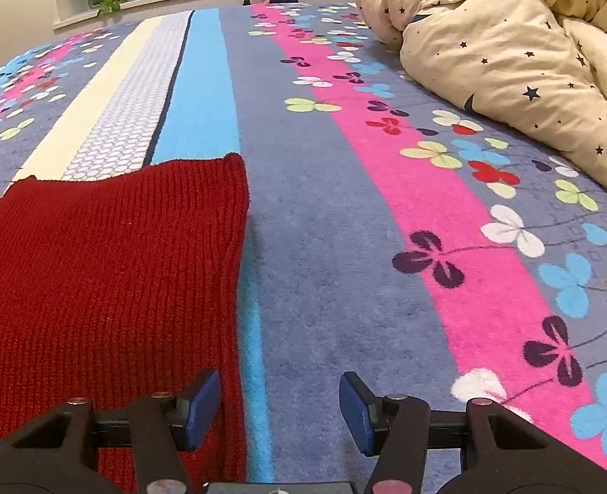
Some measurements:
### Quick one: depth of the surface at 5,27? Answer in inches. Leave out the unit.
53.9

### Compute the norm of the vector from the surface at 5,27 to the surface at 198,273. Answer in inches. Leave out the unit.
90.9

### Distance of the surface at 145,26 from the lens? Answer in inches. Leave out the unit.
44.3

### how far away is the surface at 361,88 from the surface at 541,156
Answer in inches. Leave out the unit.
12.5

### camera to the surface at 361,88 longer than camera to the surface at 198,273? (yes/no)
yes

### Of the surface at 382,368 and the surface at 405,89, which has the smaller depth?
surface at 382,368

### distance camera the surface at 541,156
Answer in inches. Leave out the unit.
18.8

